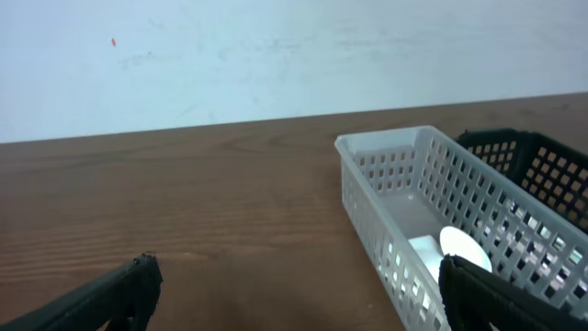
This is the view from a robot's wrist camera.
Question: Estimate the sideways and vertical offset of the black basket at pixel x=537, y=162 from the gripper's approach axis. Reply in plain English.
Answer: In the gripper frame, pointing the fingers straight at the black basket at pixel x=537, y=162 calls for a shift of 29.6 centimetres right and 8.3 centimetres down.

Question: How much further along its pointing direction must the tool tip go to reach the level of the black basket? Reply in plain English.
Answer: Only counting the approach direction, the black basket is forward of the fingertip plane by 25.6 centimetres.

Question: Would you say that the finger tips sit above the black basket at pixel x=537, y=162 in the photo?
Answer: No.

